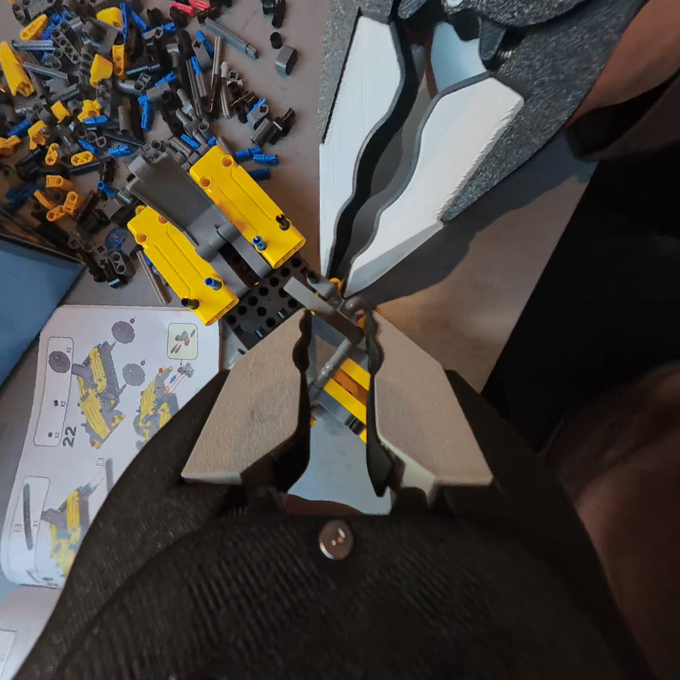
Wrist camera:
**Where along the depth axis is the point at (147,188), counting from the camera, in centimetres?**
Approximately 12.9 centimetres

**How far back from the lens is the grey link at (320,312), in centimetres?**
Approximately 14.2 centimetres

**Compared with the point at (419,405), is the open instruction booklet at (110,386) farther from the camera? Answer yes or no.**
Yes

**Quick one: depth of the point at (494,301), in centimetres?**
Approximately 17.4 centimetres

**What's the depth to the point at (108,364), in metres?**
Approximately 0.188 metres

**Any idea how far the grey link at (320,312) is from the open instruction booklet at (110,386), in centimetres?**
Approximately 15.4 centimetres

